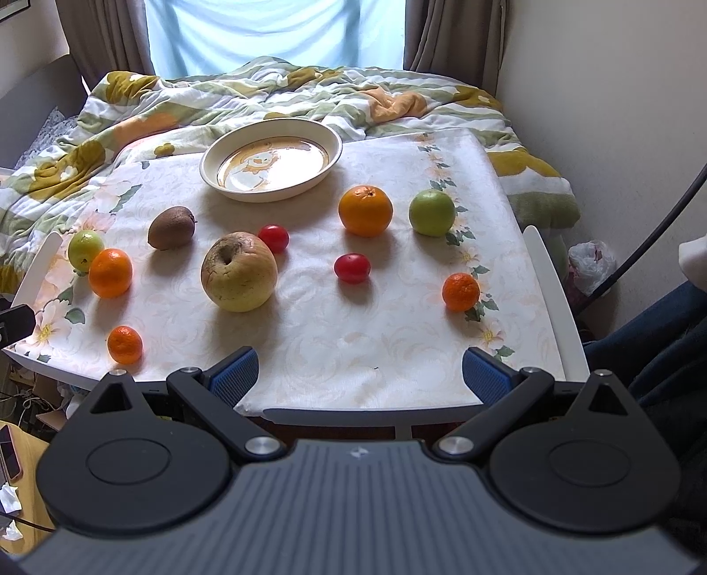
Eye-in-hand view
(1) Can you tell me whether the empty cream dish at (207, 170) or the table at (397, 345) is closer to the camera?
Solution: table
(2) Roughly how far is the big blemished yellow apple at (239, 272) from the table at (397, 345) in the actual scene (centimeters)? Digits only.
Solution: 14.7
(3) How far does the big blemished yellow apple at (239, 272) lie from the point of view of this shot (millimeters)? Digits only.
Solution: 257
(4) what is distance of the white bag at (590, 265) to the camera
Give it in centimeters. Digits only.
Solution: 68.2
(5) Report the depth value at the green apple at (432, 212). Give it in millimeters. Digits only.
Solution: 338
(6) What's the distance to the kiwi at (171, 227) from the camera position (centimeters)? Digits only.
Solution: 32.2
